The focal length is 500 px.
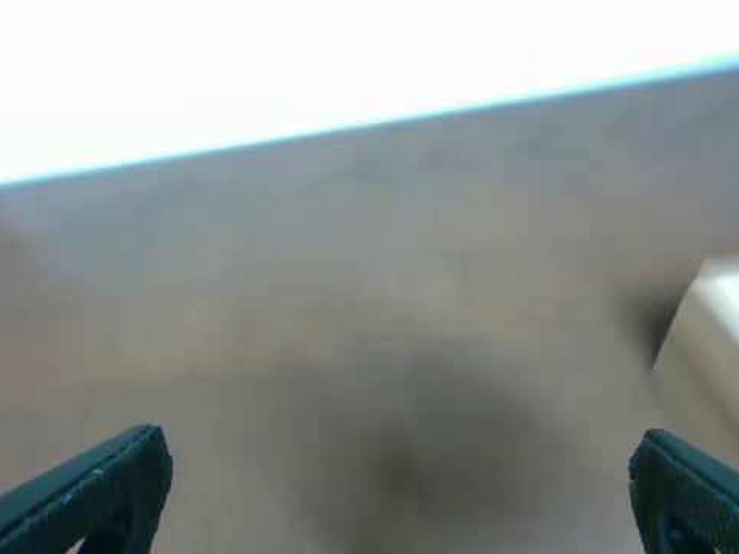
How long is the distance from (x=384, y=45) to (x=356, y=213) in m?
0.20

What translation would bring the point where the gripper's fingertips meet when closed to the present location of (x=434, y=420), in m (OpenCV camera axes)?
(0.041, 0.065, 0.246)

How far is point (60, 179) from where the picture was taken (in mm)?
647

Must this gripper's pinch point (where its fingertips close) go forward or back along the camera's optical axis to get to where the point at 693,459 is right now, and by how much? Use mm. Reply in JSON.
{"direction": "back", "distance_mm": 17}

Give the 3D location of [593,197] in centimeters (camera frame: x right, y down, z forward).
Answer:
(21.2, -7.5, 46.2)

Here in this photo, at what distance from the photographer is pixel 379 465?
0.33 meters

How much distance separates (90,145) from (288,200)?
0.30m

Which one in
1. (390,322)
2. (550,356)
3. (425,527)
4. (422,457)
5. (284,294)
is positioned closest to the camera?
(425,527)

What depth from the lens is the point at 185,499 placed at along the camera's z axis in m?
0.34

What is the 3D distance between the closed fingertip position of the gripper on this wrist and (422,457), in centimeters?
24.8

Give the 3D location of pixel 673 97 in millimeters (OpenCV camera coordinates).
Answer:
(346, -204, 546)

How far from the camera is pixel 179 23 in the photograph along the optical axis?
0.53m

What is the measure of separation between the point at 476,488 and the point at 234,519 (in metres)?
0.15

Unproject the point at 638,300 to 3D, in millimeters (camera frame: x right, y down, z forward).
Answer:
(209, 19, 377)

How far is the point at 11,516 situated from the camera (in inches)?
2.50

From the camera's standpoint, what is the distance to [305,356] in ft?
1.30

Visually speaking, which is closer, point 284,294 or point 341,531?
point 341,531

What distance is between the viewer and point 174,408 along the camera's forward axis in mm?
386

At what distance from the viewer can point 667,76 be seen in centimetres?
57.8

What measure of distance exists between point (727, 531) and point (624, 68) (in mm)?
630

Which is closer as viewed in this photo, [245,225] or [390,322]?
[390,322]

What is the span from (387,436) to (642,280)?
0.24 metres

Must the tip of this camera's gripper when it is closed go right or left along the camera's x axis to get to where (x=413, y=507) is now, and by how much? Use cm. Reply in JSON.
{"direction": "right", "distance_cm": 2.3}

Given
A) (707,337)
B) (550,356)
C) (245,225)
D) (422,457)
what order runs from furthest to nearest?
(245,225), (550,356), (422,457), (707,337)

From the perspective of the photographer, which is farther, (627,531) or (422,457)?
(422,457)

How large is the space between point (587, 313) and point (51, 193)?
2.044 ft

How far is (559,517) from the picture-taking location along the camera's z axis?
28.6cm
